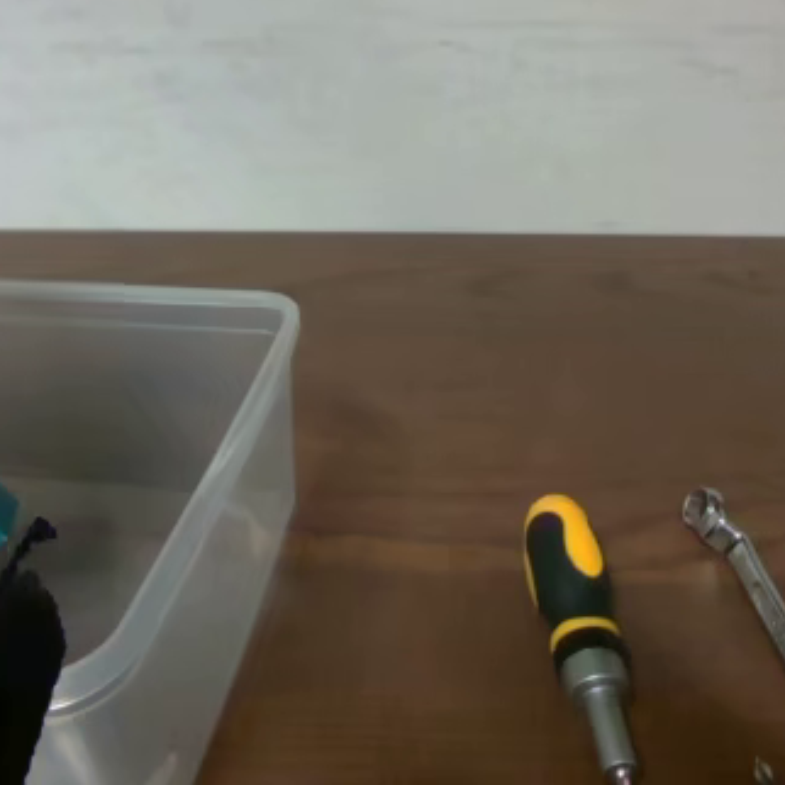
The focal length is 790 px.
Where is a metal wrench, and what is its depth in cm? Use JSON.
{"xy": [705, 515], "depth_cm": 33.8}
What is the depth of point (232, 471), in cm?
22.8
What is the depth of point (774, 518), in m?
0.346
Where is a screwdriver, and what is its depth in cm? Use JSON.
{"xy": [564, 557], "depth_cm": 28.8}
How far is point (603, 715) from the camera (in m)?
0.249
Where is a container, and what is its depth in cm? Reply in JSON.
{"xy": [103, 386], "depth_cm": 30.4}
